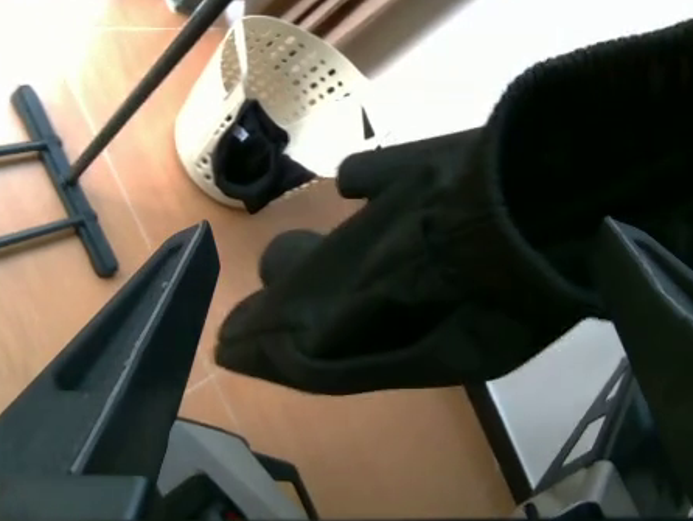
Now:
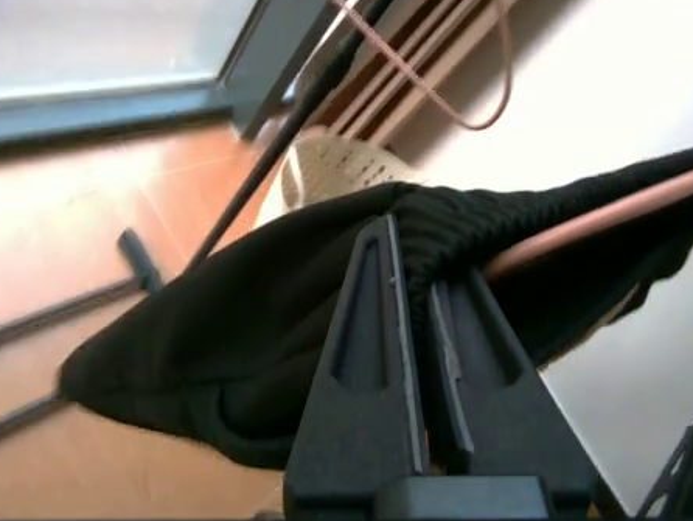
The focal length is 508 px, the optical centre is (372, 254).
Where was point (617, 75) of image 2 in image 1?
[590, 13]
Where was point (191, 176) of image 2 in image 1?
[111, 40]
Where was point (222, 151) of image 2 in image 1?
[153, 20]
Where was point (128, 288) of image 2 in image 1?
[20, 155]
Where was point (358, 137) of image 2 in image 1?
[313, 31]
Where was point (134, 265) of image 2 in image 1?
[31, 129]
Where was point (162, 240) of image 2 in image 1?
[68, 106]
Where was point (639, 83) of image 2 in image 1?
[609, 25]
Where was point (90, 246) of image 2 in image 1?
out of view
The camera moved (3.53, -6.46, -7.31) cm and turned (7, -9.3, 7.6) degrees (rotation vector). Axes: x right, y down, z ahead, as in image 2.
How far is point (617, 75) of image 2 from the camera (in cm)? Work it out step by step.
Same point in image 1: (590, 13)
Lens distortion: small
Corrected for the turn = (590, 13) rotated by (-7, 9.3, -7.6) degrees = (648, 37)
Shift in y = 37 - 75 = -38 px
Pixels from centre = 37 - 254 = -217 px
Depth = (focal length * move down - pixels from centre * move ahead) / shift = (508 * (-6.46) - (-217) * (-7.31)) / (-38) = (-3281.68 - 1586.27) / (-38) = -4867.95 / (-38) = 128.1 cm
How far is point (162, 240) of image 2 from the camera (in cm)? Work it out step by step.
Same point in image 1: (68, 106)
Lens distortion: small
Corrected for the turn = (68, 106) rotated by (-7, 9.3, -7.6) degrees = (165, 212)
Shift in y = 212 - 240 = -28 px
Pixels from centre = 212 - 254 = -42 px
Depth = (focal length * move down - pixels from centre * move ahead) / shift = (508 * (-6.46) - (-42) * (-7.31)) / (-28) = (-3281.68 - 307.02) / (-28) = -3588.7 / (-28) = 128.2 cm
